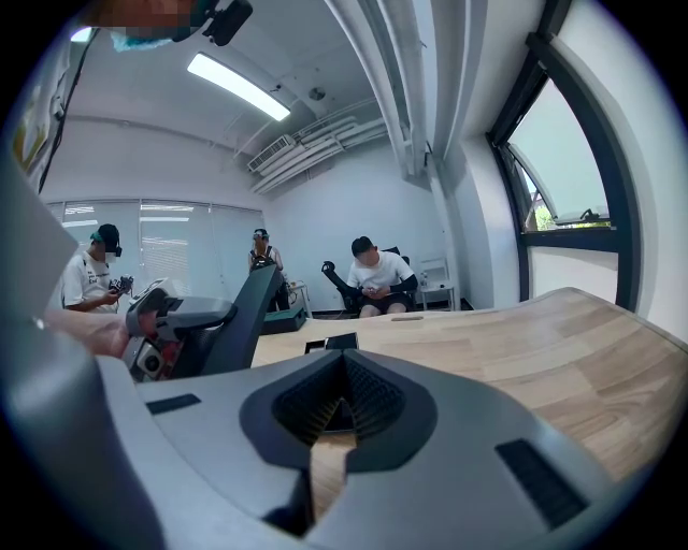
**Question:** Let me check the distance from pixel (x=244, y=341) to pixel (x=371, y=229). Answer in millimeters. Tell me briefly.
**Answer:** A straight line from pixel (x=244, y=341) to pixel (x=371, y=229) would be 2465 mm long.

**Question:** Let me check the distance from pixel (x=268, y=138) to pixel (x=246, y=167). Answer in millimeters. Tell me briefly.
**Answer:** A straight line from pixel (x=268, y=138) to pixel (x=246, y=167) would be 824 mm long.

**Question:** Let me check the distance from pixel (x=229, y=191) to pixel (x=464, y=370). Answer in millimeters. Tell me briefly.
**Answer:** A straight line from pixel (x=229, y=191) to pixel (x=464, y=370) would be 3573 mm long.

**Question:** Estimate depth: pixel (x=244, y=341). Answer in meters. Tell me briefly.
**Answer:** The depth of pixel (x=244, y=341) is 0.126 m.

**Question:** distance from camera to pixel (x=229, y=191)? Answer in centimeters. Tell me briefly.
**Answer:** Pixel (x=229, y=191) has a depth from the camera of 242.0 cm.

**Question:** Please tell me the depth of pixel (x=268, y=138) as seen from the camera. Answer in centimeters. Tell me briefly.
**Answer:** The range from the camera to pixel (x=268, y=138) is 224.9 cm.

